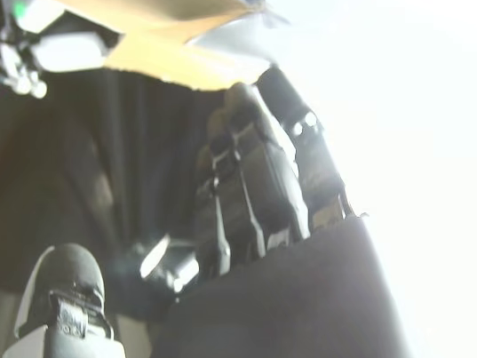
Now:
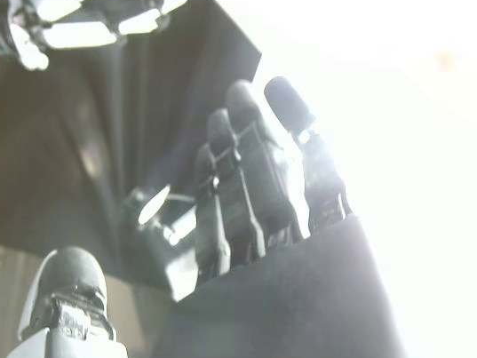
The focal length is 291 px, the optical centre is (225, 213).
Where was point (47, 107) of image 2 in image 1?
[54, 160]
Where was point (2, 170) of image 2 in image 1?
[12, 220]
